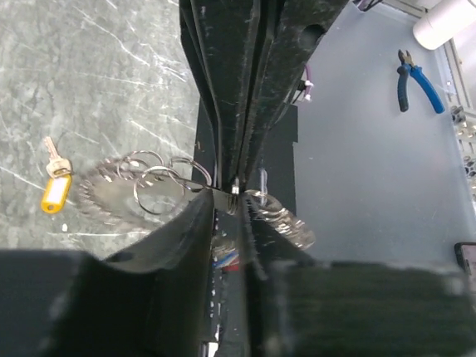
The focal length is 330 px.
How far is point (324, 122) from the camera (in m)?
0.538
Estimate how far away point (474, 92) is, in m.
1.198
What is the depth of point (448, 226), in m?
0.560
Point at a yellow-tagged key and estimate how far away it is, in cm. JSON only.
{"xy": [56, 191], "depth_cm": 36.0}
